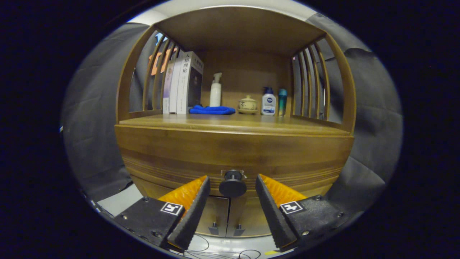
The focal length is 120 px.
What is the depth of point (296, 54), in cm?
38.8
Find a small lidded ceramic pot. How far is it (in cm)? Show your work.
Pixel: (247, 104)
Edge pixels: (238, 104), (257, 104)
Size in the image = 257 - 238 = 19 px
Real size ≈ 7.5 cm
Distance from the camera = focal length · real size / size in the image = 120 · 7.5 / 19 = 47.4 cm
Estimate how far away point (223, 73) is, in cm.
50.6
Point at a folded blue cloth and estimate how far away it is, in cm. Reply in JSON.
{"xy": [212, 110], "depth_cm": 39.1}
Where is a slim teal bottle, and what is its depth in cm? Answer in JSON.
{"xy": [282, 100], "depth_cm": 49.4}
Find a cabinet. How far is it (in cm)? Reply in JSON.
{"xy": [143, 158], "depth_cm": 16.6}
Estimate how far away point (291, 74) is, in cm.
47.7
